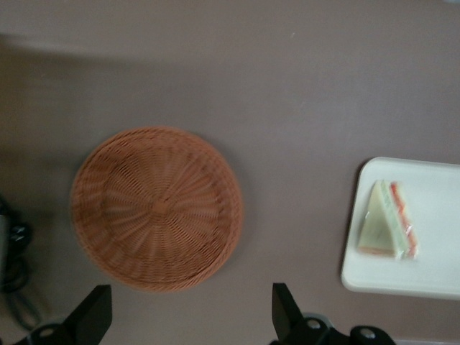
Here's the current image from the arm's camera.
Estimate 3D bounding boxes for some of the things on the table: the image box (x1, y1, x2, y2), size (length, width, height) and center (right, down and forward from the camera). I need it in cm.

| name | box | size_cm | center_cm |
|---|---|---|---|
| brown wicker basket | [71, 127, 243, 291] | [28.3, 28.1, 5.6] | [-12.5, 6.6, 50.2] |

